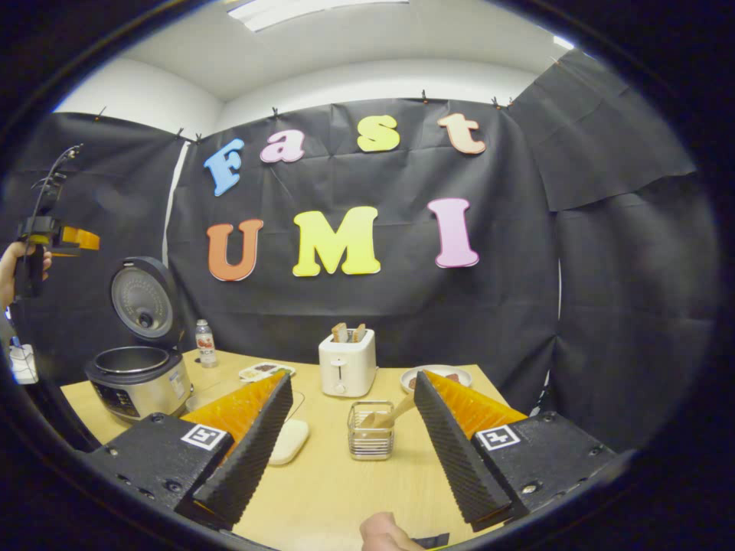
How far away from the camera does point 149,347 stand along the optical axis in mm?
410

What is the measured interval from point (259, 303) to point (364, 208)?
63.9 cm

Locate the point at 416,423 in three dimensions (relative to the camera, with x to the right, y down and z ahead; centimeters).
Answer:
(11.1, 36.1, 43.4)

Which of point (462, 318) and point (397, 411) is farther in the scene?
point (462, 318)

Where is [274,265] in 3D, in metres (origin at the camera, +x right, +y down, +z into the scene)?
(-0.394, -0.051, 0.987)

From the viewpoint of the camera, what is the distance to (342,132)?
3.352 feet

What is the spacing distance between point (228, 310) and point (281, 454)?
863mm

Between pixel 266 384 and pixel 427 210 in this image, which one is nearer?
pixel 266 384

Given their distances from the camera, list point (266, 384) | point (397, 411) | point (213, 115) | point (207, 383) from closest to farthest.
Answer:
point (266, 384) < point (397, 411) < point (207, 383) < point (213, 115)

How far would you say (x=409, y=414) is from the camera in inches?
18.76

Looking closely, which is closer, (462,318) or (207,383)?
(207,383)

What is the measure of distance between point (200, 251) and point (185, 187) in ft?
1.59

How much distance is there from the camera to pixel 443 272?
0.89 meters

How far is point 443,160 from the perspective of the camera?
0.95 meters

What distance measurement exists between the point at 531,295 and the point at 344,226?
32.80 inches

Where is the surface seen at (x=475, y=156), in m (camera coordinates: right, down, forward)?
(0.499, -0.615, 0.923)

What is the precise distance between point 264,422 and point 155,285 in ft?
1.75

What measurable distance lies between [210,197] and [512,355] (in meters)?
1.67

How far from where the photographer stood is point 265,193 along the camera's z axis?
102.8 cm

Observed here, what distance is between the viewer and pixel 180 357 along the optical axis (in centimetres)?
41.8

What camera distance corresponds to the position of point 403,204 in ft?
3.15

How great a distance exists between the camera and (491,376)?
2.737 ft

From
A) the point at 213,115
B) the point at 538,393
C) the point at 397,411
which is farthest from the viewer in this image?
the point at 213,115
